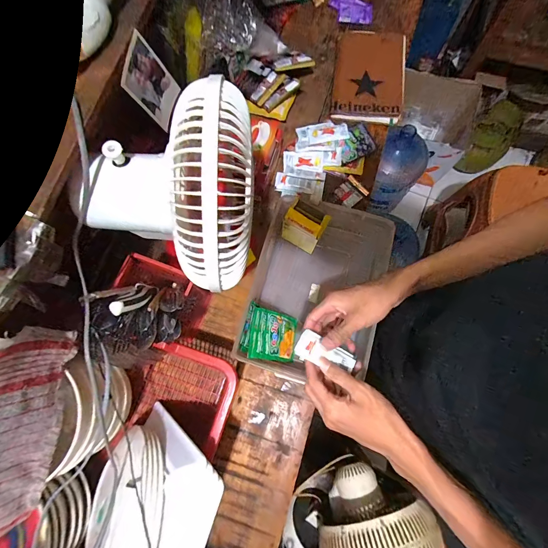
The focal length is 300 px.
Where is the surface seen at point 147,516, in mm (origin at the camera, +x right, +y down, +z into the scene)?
(-140, 267, 327)

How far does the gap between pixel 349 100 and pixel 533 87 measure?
1.331 meters

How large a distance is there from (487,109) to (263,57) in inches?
52.14

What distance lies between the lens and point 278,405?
0.500m

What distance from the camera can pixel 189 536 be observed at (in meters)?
0.337

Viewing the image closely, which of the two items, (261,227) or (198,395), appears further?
(261,227)

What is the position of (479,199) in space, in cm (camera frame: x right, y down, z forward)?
(73.0, -26.3, 105.7)

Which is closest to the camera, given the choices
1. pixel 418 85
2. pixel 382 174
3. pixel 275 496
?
pixel 275 496

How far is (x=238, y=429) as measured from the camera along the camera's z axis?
494 mm

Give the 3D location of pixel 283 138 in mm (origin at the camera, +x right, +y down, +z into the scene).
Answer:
(20, -273, 601)

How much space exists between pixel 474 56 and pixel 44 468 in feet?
6.869

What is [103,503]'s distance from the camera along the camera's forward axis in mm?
398

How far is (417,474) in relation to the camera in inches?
11.99

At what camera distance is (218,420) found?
1.338 feet

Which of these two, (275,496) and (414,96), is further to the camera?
(414,96)

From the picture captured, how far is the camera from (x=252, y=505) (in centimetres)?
47.0

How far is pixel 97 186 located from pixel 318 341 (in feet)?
1.014

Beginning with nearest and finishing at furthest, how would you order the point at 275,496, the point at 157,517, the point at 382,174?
the point at 157,517 < the point at 275,496 < the point at 382,174

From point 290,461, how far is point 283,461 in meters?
0.012

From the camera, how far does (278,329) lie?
0.465 m

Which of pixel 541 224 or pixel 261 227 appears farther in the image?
pixel 261 227

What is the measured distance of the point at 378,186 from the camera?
1.241 metres

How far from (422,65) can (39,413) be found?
1893 mm
